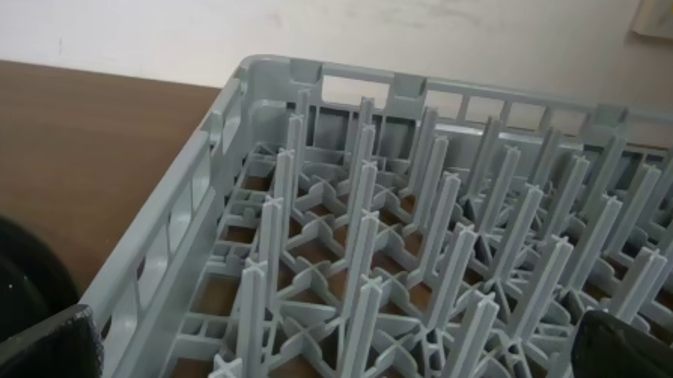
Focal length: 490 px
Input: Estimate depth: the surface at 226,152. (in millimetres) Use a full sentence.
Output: Looking through the camera, the surface at 226,152 is about 366 millimetres away.
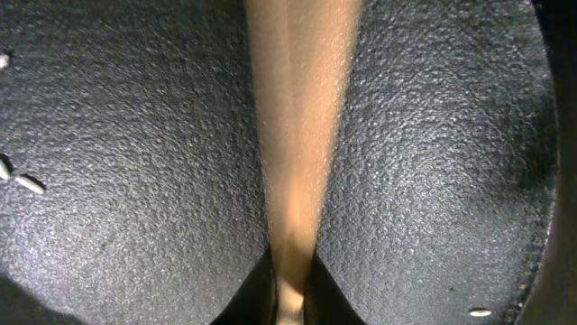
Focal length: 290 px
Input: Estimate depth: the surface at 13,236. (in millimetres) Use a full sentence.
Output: Looking through the camera, the surface at 13,236 is about 93 millimetres away.
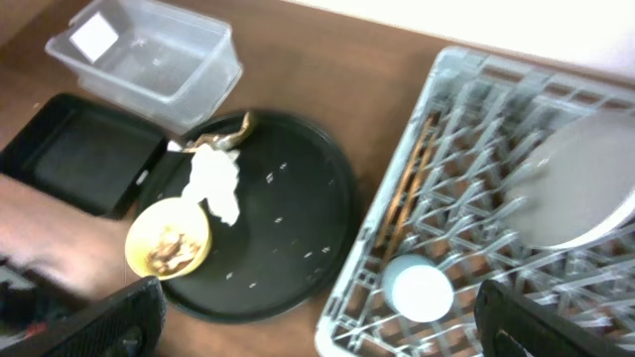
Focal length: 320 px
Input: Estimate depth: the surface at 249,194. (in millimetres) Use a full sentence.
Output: Looking through the camera, the surface at 249,194 is about 538 millimetres away.
